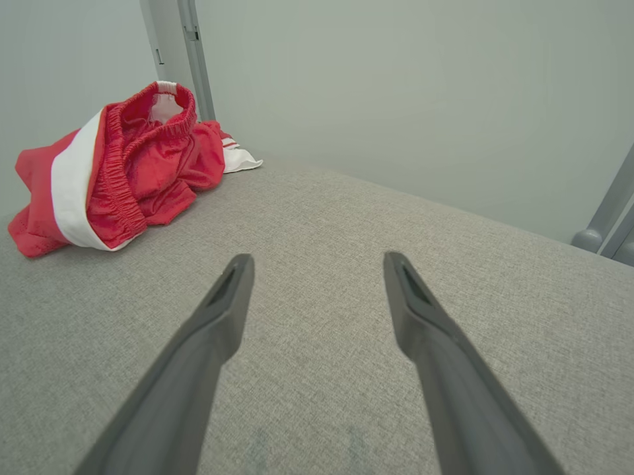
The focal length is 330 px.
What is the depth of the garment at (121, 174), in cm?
31.1
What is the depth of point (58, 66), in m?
0.66
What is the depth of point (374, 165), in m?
0.75
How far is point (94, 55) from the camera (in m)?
0.71
